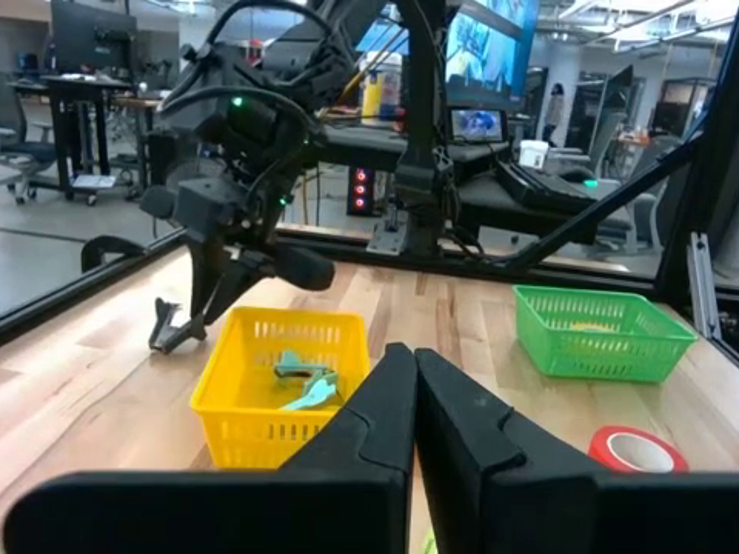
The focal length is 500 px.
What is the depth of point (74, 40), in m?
3.12
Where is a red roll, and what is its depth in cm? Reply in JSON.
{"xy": [628, 448], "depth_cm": 37.1}
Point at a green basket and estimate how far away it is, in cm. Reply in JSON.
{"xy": [598, 336], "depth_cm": 48.2}
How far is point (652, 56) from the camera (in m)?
3.50
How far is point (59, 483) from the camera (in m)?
0.04
